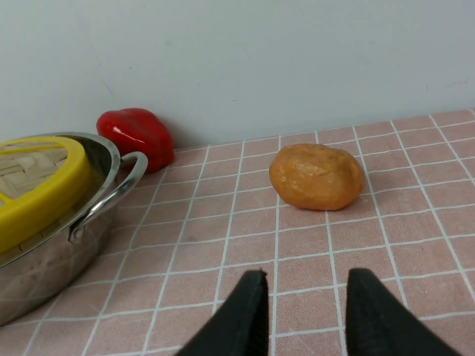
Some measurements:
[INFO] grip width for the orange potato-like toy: 6.3 cm
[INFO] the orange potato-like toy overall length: 9.2 cm
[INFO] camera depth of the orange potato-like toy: 40.9 cm
